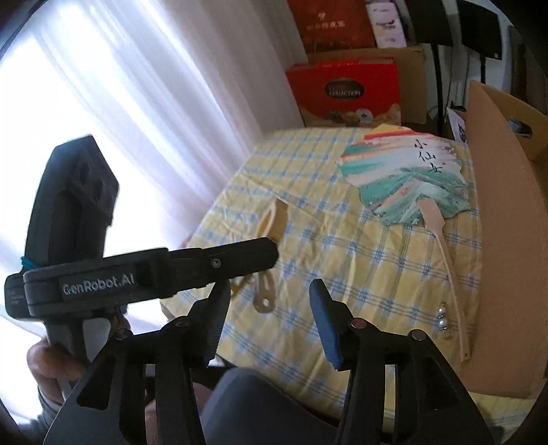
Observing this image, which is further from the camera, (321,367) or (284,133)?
(284,133)

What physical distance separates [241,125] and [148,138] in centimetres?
19.9

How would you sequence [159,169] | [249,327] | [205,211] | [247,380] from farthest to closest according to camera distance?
[205,211] > [159,169] > [249,327] > [247,380]

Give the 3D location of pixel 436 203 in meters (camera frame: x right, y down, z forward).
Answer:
(0.201, -0.029, 0.193)

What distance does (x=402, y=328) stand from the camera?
0.480 ft

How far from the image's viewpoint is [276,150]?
37.8 cm

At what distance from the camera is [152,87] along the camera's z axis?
28.8 centimetres

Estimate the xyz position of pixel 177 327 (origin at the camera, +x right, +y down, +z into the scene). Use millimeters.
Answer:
(-36, 40, 73)

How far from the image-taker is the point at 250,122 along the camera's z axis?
39.6 centimetres

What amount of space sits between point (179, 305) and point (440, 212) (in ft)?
1.167

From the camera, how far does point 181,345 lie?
63 mm

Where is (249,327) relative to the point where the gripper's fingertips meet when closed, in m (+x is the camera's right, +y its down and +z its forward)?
(-0.022, 0.071, 0.079)

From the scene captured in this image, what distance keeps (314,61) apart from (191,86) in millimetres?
425

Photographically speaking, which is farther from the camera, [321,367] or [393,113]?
[393,113]

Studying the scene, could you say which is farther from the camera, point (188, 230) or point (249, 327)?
point (188, 230)

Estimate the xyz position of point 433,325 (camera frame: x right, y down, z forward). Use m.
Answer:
(0.151, 0.089, 0.134)

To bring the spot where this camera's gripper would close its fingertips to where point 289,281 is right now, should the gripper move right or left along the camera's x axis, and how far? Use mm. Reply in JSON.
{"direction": "right", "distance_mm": 21}

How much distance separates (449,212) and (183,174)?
506 mm

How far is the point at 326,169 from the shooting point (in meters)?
0.294

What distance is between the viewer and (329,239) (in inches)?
9.05

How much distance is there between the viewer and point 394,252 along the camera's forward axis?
19.0cm

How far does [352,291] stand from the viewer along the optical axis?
187mm

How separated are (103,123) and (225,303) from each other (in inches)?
16.88

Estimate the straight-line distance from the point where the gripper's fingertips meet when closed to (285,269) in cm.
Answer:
10.5

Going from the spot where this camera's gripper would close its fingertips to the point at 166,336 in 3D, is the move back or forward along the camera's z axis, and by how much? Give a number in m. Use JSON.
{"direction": "back", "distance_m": 0.063}

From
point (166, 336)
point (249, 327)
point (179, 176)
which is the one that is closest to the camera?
point (166, 336)

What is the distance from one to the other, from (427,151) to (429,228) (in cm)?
13.6
